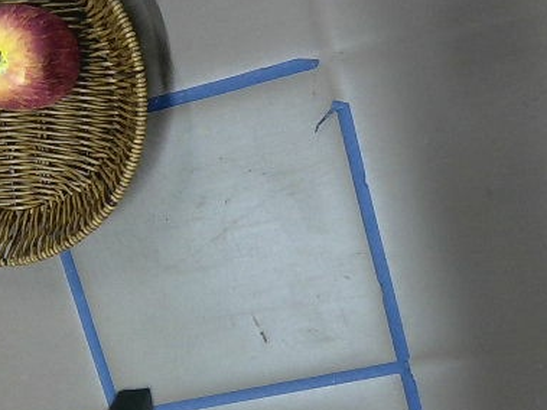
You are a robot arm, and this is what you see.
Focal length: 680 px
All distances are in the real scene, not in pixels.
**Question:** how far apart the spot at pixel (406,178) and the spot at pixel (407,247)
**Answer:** 5.1 cm

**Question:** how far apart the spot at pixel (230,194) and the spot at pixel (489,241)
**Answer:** 18.9 cm

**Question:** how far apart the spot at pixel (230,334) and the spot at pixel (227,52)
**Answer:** 21.2 cm

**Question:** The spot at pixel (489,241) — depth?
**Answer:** 47.2 cm

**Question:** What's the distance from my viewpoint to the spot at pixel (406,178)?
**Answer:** 47.0 cm

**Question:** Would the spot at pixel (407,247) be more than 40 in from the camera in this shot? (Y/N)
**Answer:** N

